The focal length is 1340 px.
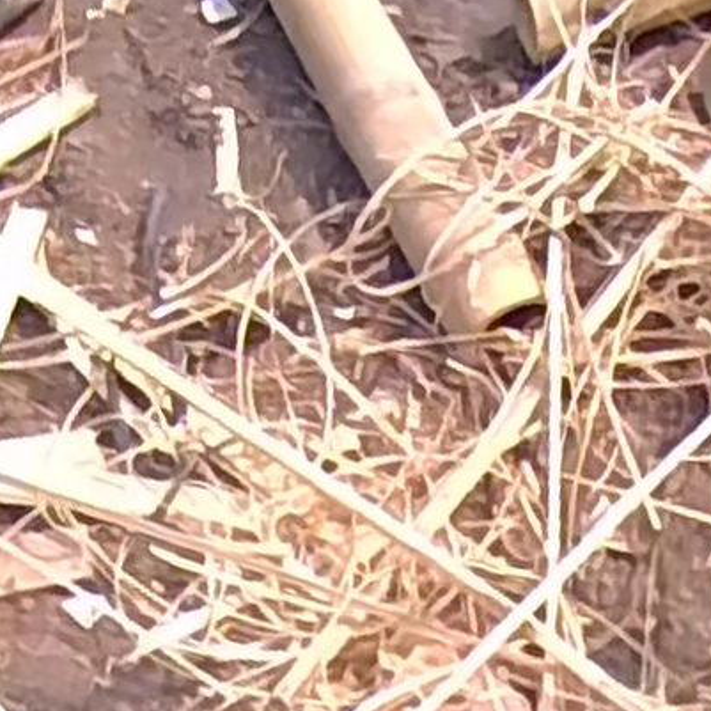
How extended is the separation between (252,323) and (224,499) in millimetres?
121

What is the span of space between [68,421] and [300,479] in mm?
171

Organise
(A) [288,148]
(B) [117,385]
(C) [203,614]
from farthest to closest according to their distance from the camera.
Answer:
(A) [288,148] → (B) [117,385] → (C) [203,614]

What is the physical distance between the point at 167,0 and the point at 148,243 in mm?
251

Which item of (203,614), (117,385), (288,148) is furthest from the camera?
(288,148)

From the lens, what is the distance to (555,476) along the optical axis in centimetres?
84.4

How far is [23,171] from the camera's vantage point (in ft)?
3.273

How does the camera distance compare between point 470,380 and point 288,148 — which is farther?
point 288,148

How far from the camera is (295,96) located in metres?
1.021

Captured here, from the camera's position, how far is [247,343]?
35.08 inches

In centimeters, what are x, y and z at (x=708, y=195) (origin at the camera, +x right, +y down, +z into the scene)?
(23.3, -10.5, 87.4)

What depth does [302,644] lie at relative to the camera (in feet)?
2.636

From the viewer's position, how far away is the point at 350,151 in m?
0.986

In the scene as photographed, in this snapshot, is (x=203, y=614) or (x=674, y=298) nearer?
(x=203, y=614)

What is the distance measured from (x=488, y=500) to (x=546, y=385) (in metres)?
0.081

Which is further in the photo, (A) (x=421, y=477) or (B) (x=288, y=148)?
(B) (x=288, y=148)

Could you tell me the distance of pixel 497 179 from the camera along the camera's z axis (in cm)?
88.1

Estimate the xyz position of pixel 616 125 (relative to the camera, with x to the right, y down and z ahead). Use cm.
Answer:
(17.3, -15.3, 87.9)

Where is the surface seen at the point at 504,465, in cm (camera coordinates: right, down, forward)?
(9.3, 6.8, 84.4)

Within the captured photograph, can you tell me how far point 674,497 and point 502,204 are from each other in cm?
21.7

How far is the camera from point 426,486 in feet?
2.714

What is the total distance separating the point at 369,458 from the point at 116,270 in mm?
244

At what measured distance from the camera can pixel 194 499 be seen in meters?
0.847
